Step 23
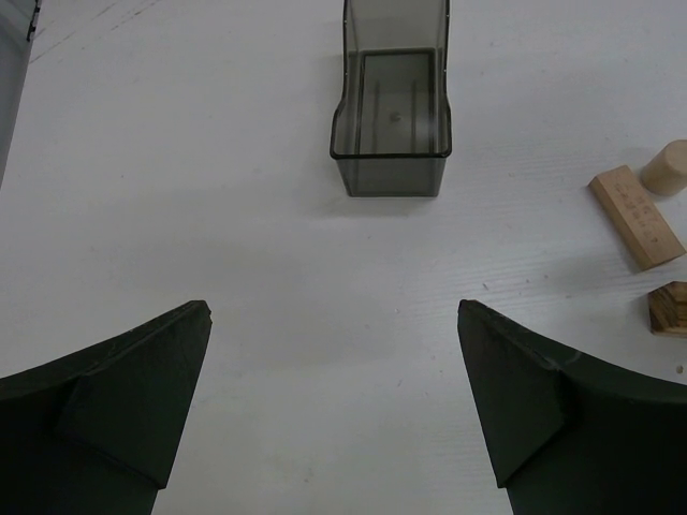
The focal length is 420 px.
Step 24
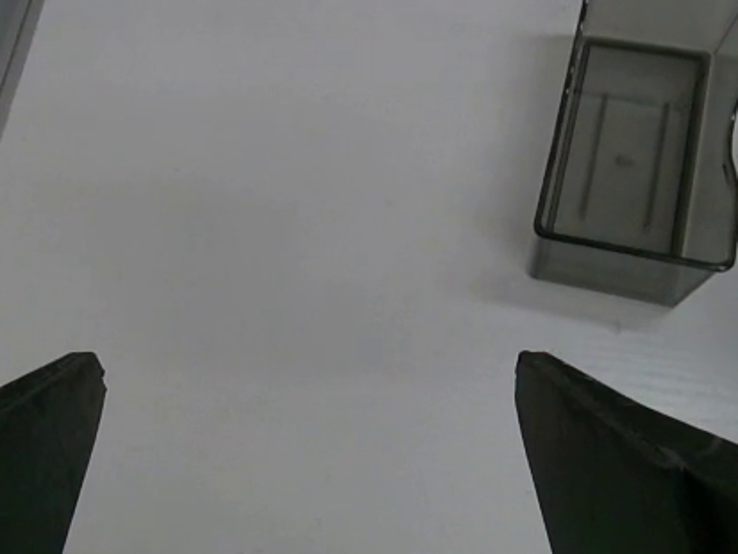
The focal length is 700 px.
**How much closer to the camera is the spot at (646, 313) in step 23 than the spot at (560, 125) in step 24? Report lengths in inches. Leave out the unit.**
2.2

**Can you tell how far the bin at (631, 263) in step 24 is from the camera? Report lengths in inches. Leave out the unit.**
11.9

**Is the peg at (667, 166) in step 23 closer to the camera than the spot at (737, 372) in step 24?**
yes

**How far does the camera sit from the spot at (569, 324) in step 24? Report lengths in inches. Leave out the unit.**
13.8

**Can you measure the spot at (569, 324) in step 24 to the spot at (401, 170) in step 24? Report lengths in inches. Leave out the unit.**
4.8

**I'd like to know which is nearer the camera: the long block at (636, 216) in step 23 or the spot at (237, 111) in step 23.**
long block at (636, 216) in step 23

